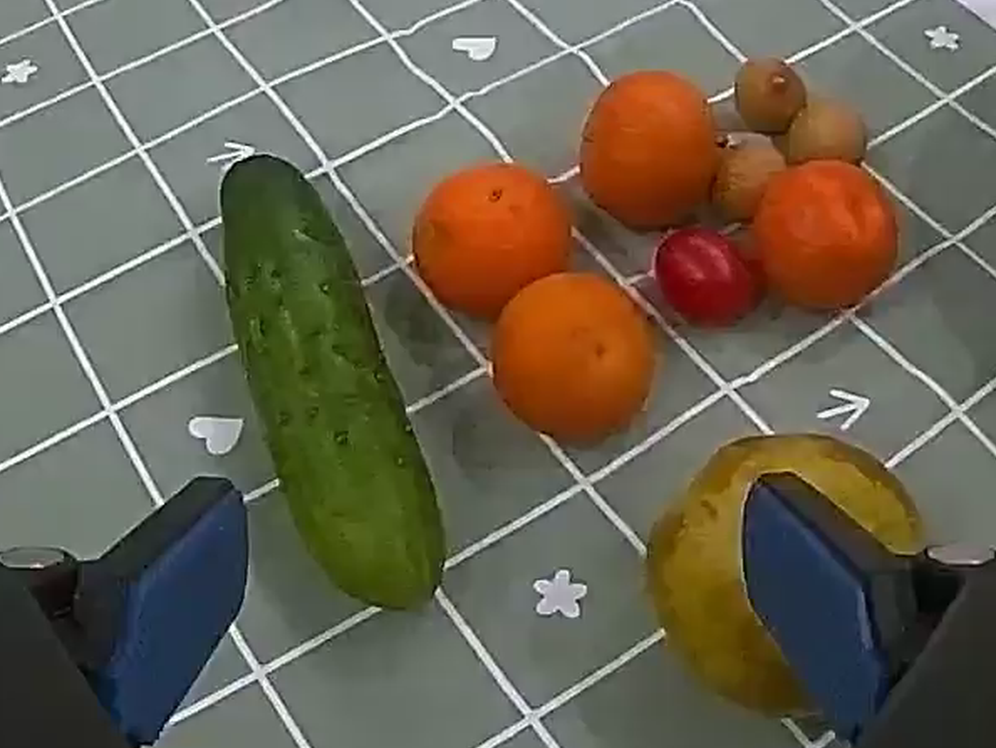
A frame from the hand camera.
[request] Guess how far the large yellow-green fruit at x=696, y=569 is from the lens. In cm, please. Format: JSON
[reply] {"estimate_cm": 26}
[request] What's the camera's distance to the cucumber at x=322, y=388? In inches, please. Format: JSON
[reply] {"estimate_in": 12}
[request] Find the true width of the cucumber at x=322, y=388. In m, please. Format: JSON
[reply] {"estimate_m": 0.04}
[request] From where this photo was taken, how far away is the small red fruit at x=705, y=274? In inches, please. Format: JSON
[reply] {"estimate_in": 14}
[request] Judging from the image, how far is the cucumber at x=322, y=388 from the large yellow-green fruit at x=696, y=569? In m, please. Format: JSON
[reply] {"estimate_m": 0.11}
